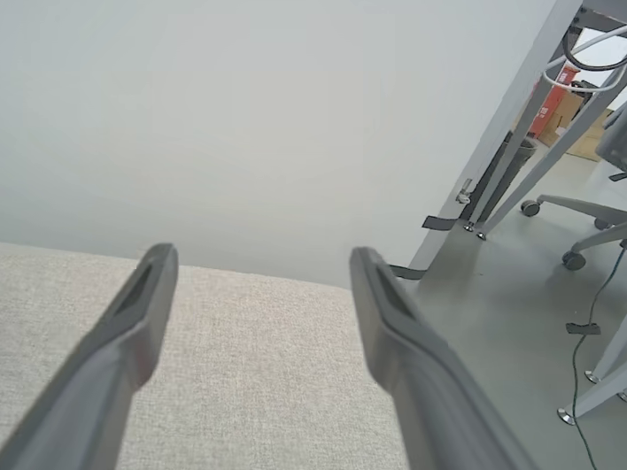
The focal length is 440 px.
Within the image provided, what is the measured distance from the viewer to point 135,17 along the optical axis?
38.5cm

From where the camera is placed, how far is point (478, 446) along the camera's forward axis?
0.216ft

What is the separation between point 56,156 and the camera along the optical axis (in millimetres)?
451

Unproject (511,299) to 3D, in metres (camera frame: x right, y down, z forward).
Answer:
(0.577, 0.190, 1.393)

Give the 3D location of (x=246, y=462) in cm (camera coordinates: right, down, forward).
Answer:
(-4.0, 13.5, 25.9)

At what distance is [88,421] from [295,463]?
0.240 metres

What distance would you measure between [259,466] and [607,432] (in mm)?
1062

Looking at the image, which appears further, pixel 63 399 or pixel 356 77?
pixel 356 77

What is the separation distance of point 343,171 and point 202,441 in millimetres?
334

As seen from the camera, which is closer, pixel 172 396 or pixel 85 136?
pixel 172 396

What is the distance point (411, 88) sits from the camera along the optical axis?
46.4 cm

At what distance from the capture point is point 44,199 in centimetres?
47.8

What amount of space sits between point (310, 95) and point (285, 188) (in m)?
0.112

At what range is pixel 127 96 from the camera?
42.6cm

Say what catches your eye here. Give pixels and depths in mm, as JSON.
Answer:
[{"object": "pale wall", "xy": [82, 60], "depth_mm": 400}]

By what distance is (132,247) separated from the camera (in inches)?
20.94

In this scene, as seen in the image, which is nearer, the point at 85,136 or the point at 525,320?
the point at 85,136

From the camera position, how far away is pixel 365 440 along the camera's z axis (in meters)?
0.308
